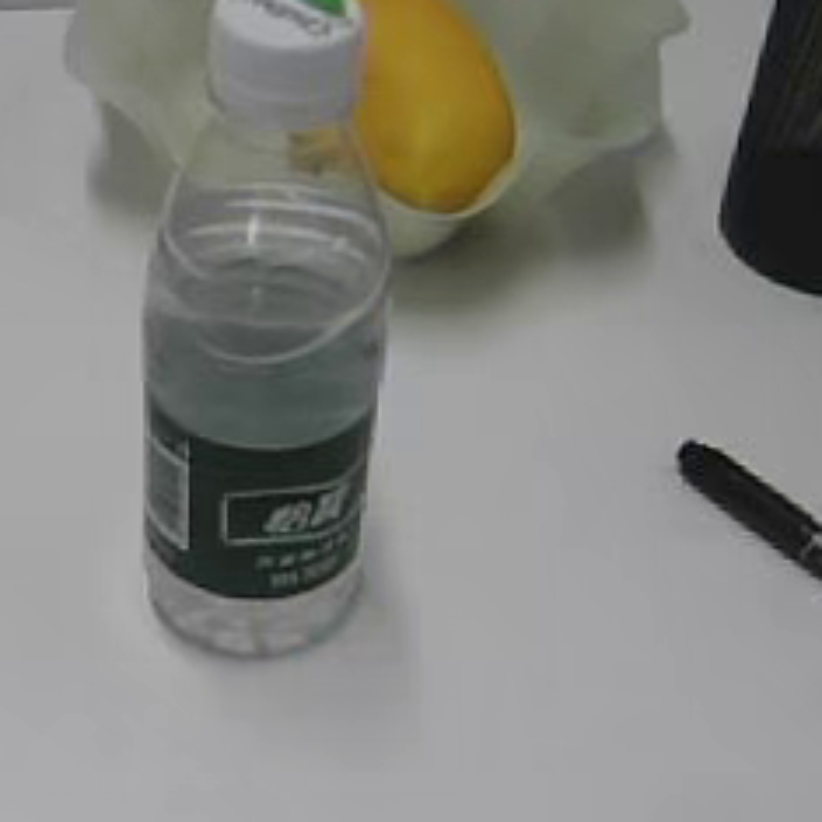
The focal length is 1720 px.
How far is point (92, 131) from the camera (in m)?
0.62
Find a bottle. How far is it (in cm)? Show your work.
Pixel: (271, 334)
Opposite edges: (145, 316), (386, 316)
Apparent size = 386 - 145 = 241 px
Physical size ≈ 5.5 cm
Depth = focal length · physical size / apparent size = 1720 · 5.5 / 241 = 39.3 cm
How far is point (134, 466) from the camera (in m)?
0.51
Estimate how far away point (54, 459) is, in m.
0.51
